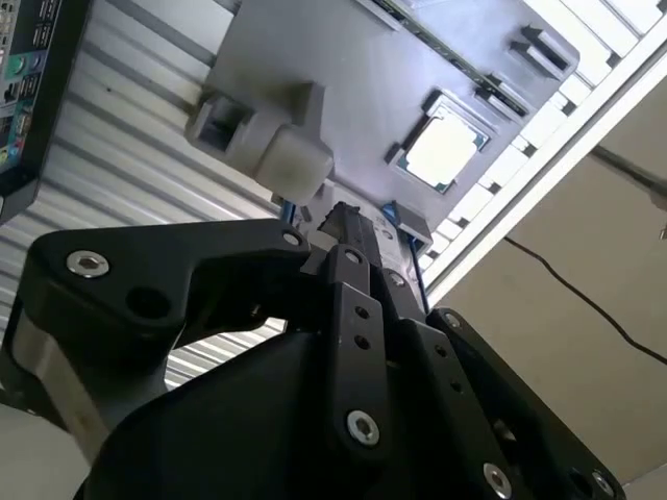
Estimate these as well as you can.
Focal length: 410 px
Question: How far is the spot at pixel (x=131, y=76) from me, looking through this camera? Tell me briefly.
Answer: 314 millimeters, roughly.

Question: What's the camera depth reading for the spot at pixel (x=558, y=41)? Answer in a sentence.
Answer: The depth is 277 millimeters.

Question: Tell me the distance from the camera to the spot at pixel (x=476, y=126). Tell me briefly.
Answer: 310 millimeters, roughly.

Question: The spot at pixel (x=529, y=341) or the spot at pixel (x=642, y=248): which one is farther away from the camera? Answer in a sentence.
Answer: The farther one is the spot at pixel (x=529, y=341).

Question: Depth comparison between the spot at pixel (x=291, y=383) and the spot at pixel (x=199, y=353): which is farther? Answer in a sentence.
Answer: The spot at pixel (x=199, y=353) is more distant.

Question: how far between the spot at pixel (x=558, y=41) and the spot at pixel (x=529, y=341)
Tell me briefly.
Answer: Estimated: 1729 millimeters.

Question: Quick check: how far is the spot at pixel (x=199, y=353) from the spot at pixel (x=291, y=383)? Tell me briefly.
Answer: 421 millimeters or so.

